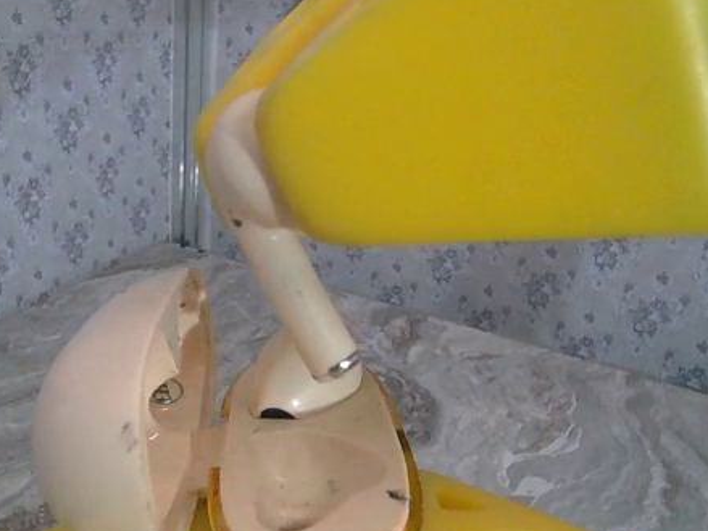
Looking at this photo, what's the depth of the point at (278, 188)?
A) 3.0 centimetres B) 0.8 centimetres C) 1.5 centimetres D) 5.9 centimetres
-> D
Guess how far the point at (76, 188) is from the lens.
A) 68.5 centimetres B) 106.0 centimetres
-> A
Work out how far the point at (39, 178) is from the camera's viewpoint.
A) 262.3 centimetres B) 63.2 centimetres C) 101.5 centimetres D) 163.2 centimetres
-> B
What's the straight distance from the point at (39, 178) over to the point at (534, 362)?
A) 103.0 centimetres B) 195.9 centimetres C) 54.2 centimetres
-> C
